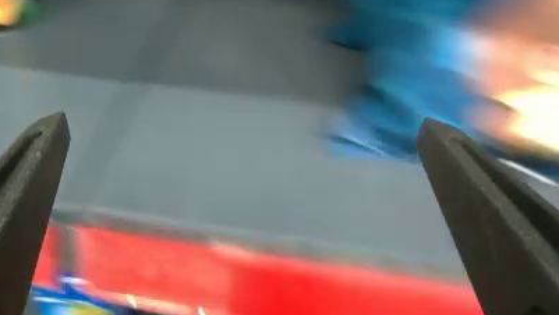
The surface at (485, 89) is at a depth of 24 centimetres.
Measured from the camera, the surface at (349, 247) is 24 centimetres away.
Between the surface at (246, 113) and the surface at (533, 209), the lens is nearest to the surface at (533, 209).
